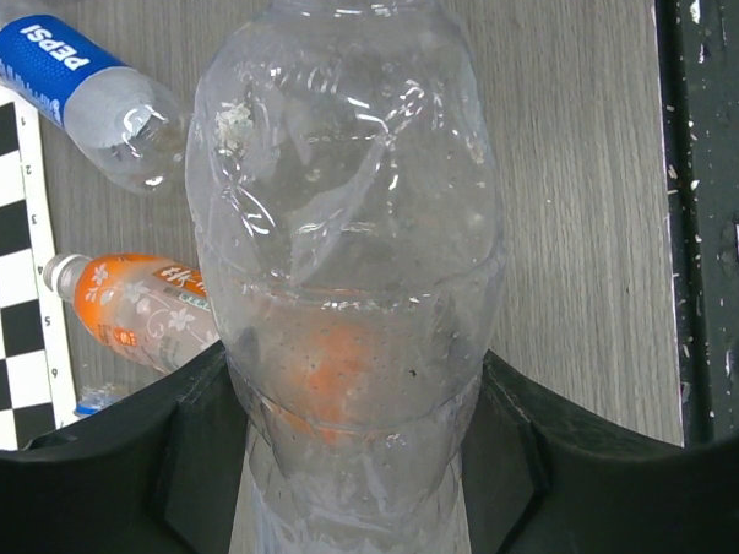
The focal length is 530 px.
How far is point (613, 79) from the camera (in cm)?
27.7
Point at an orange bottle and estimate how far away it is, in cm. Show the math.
Pixel: (136, 295)
Edges: (111, 348), (151, 256)
Size in the image = √((151 - 111)² + (348 - 256)²) = 100 px
True size ≈ 5.5 cm
Depth = focal length × true size / size in the image = 530 × 5.5 / 100 = 29.1 cm
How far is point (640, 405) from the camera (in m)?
0.27
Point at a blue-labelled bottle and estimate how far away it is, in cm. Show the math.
Pixel: (119, 114)
Edges: (43, 112), (97, 46)
Size in the image = √((97 - 43)² + (112 - 46)²) = 85 px
True size ≈ 5.1 cm
Depth = focal length × true size / size in the image = 530 × 5.1 / 85 = 31.8 cm
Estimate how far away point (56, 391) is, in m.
0.37
